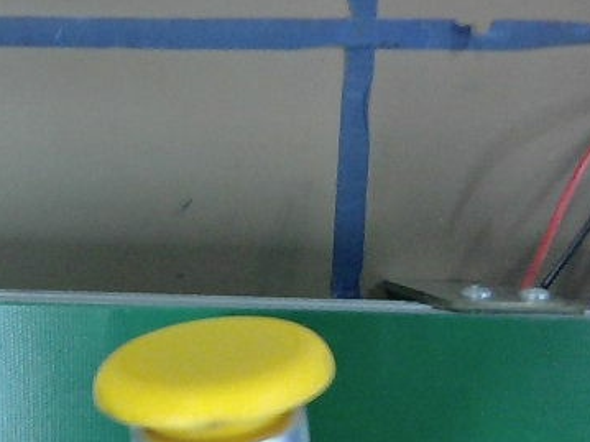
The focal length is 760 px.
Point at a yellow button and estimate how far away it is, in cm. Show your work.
Pixel: (206, 383)
Edges: (97, 403), (332, 361)
Apparent span = √((332 - 97)² + (403 - 361)²) = 239 px
Actual span ≈ 4.3 cm
Distance from the camera = focal length × actual span / apparent span = 760 × 4.3 / 239 = 13.7 cm
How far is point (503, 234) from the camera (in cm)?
25.3
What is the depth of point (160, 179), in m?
0.259
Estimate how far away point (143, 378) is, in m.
0.135
